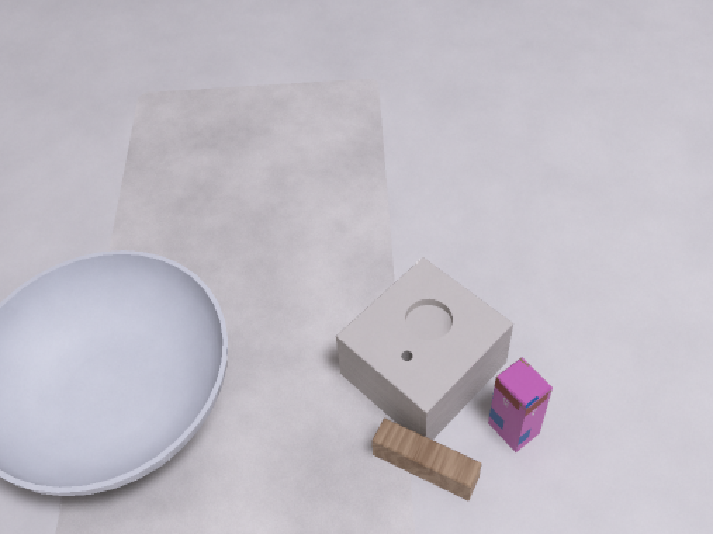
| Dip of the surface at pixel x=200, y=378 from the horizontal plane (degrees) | 38 |
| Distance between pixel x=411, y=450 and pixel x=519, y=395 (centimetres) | 7.1 |
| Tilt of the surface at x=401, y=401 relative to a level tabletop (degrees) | 89 |
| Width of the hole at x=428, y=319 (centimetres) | 2.8 |
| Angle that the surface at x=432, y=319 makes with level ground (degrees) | 0 |
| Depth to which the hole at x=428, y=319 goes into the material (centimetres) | 0.7 |
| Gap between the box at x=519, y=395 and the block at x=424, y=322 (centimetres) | 1.7 |
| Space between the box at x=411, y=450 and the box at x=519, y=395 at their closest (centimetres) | 2.6 |
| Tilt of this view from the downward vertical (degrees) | 35 |
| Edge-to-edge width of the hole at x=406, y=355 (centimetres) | 0.7 |
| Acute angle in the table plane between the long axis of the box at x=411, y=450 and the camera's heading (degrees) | 58 |
